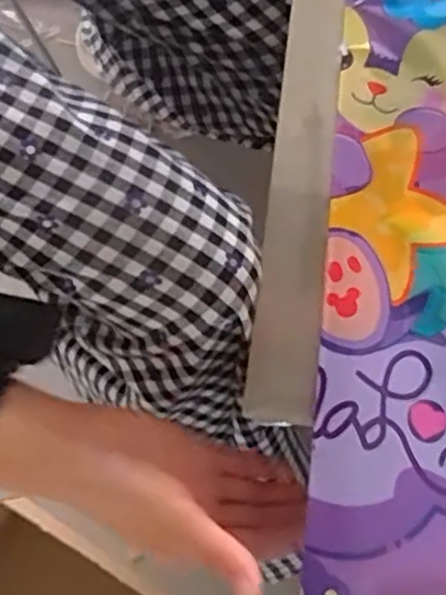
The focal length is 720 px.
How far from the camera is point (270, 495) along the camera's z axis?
0.42 metres

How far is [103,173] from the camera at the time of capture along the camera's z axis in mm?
356

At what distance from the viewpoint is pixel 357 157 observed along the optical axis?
392 mm

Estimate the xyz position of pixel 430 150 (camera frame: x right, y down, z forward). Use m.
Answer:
(0.117, -0.083, 0.397)

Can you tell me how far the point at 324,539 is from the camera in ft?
1.13

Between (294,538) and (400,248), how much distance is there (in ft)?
0.59

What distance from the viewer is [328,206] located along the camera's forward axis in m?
0.39

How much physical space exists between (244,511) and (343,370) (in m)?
0.11

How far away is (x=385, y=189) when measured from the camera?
0.39 m

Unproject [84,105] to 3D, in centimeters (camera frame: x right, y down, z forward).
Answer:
(-7.3, -10.2, 38.1)

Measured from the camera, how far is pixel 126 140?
369 mm

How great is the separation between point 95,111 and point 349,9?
160 millimetres

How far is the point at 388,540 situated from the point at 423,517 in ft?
0.07

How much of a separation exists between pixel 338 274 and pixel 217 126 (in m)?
0.22

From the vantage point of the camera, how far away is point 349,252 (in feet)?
1.24

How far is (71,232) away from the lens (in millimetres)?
352

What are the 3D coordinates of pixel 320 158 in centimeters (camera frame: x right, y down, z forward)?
(5.6, -7.9, 40.1)
